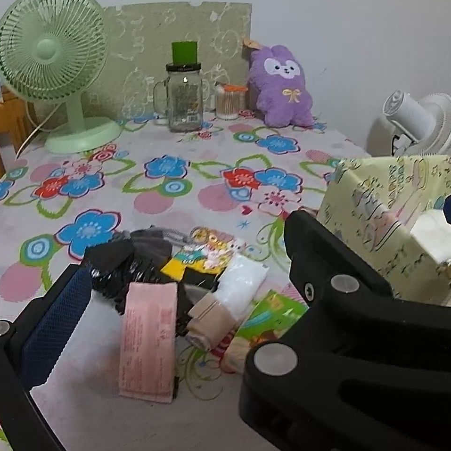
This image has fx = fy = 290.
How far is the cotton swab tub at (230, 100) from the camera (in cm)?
66.7
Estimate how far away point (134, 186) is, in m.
0.410
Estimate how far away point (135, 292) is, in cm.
20.9
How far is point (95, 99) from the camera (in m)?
0.654
